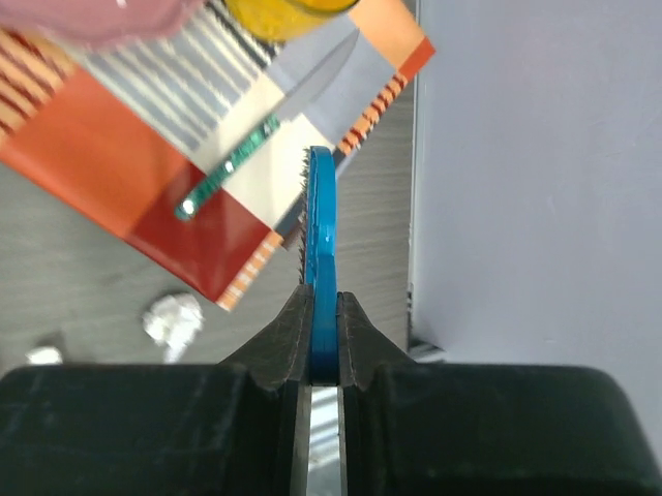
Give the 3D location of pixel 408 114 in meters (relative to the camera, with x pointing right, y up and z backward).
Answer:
(0.079, 0.140, -0.424)

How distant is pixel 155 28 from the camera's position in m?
0.28

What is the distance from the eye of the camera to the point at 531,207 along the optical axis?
0.36m

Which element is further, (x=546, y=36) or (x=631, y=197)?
(x=546, y=36)

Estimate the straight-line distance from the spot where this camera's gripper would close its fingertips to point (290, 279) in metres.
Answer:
0.24

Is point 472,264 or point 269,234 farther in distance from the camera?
point 472,264

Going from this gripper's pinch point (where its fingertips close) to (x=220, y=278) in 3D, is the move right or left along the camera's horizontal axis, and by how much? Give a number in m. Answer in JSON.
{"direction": "left", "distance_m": 0.092}

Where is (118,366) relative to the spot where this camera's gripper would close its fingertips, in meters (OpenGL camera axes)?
(-0.016, 0.008, 0.115)

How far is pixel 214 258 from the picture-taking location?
0.34 metres

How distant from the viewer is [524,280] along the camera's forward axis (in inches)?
14.69

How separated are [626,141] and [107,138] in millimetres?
375

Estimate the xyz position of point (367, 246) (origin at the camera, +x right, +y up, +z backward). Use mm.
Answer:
(37, 1, -425)

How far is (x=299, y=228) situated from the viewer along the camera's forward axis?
0.37 m

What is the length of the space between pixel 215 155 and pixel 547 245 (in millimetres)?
293

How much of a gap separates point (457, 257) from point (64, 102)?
376 millimetres

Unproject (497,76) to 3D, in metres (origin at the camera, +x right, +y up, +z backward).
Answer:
(0.152, 0.158, -0.372)

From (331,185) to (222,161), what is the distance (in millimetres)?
187

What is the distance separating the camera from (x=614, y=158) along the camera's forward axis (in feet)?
0.98

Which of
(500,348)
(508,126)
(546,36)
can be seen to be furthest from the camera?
(500,348)

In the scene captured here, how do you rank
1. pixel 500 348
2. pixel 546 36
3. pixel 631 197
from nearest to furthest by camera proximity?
pixel 631 197, pixel 546 36, pixel 500 348

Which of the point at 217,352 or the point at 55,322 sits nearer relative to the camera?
the point at 55,322

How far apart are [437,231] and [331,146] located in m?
0.16

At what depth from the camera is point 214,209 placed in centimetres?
33.4

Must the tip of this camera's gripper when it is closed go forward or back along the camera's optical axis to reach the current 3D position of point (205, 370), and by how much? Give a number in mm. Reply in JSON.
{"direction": "back", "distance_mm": 113}

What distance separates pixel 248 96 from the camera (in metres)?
0.34

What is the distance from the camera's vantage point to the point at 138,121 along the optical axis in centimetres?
29.7

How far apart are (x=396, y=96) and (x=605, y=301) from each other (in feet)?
0.87
